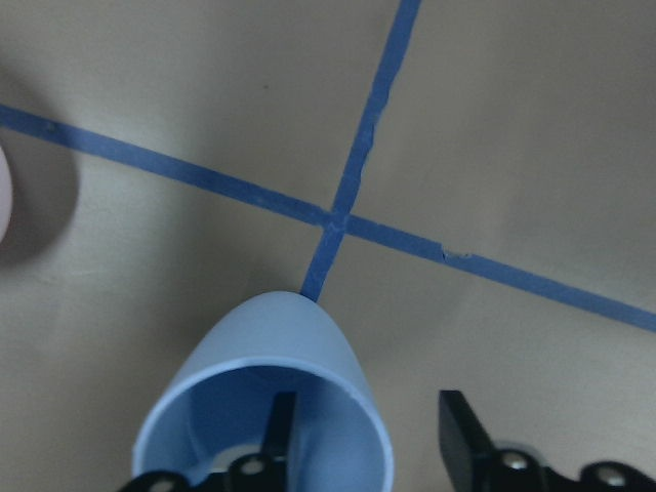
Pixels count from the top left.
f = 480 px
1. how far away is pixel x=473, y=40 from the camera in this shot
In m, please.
0.216 meters
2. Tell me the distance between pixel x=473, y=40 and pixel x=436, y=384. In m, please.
0.171 meters
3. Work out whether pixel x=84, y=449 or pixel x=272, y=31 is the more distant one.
pixel x=84, y=449
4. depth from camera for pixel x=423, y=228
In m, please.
0.234 meters
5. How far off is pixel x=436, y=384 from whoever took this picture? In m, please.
0.252 meters
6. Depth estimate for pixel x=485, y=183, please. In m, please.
0.230 meters
